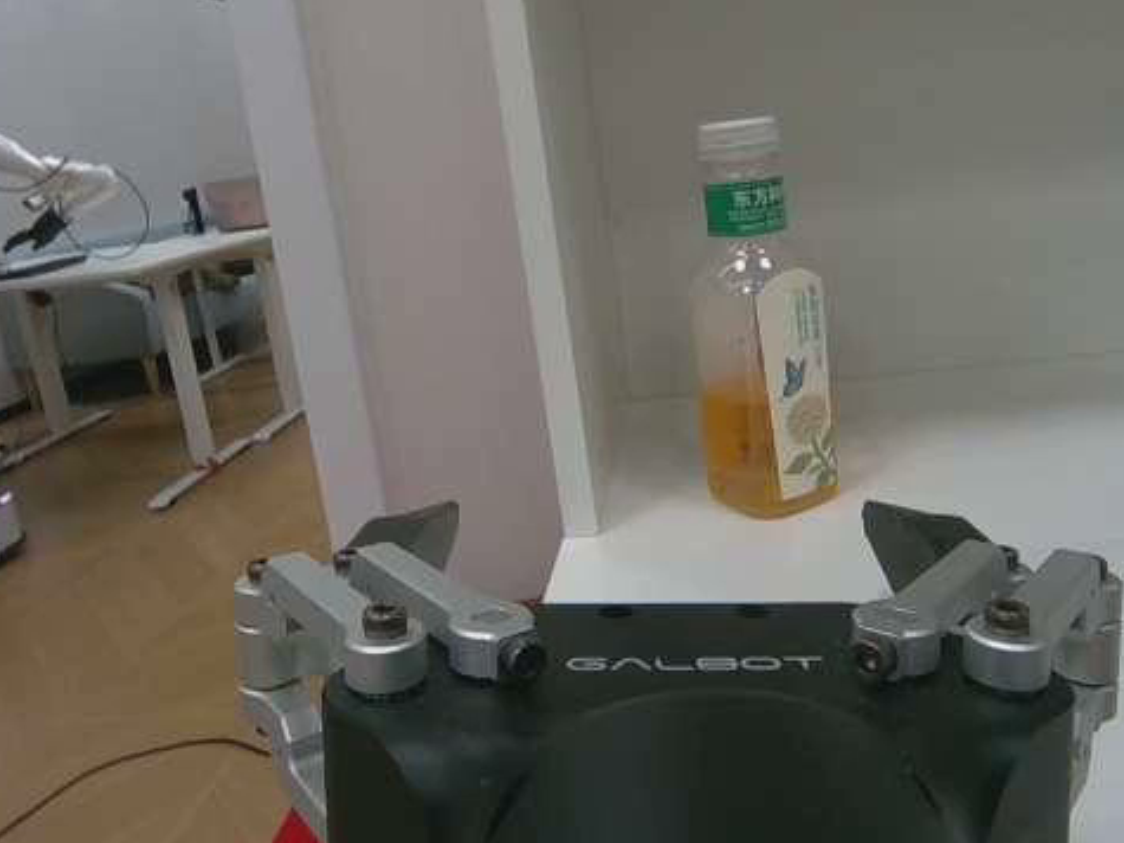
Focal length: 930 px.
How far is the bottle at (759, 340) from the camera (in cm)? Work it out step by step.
Physical size ~ 20.1 cm
Edge pixels: (741, 121), (775, 515)
Size in pixels = sqrt((775 - 741)**2 + (515 - 121)**2) = 395 px
Distance from the camera = focal length * physical size / size in pixels = 930 * 20.1 / 395 = 47.3 cm
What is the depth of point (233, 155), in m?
5.778
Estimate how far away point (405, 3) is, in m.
0.685
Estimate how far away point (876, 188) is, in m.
0.676
